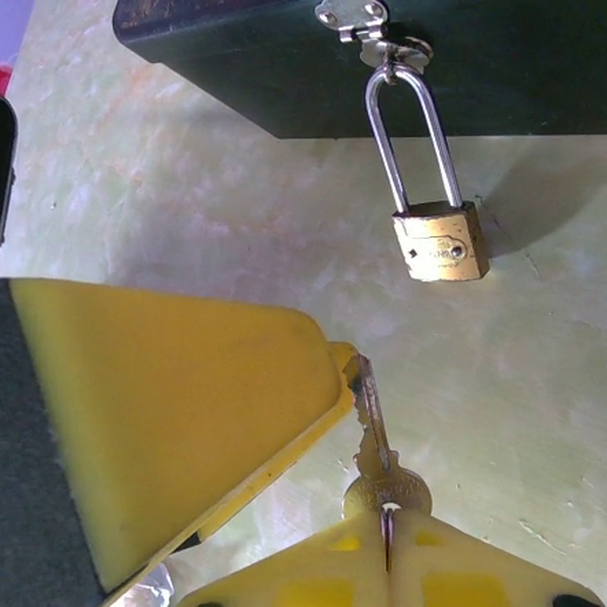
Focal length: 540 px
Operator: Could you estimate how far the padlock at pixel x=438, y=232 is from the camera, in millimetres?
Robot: about 180mm
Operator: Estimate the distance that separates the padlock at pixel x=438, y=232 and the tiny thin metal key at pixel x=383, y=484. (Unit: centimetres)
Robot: about 10.5cm
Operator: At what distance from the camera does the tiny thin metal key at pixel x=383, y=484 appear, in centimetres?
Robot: about 9.7cm
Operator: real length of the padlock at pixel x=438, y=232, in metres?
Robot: about 0.072m
